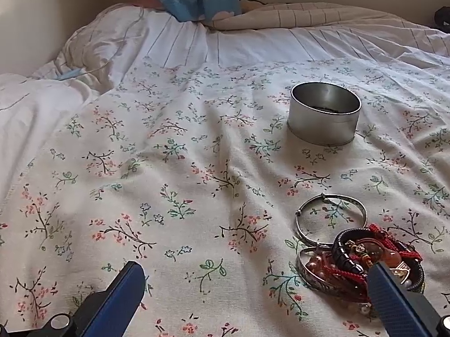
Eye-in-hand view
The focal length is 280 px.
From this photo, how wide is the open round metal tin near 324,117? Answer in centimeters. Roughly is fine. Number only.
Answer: 9
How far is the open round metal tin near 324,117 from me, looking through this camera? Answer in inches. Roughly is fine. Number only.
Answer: 13
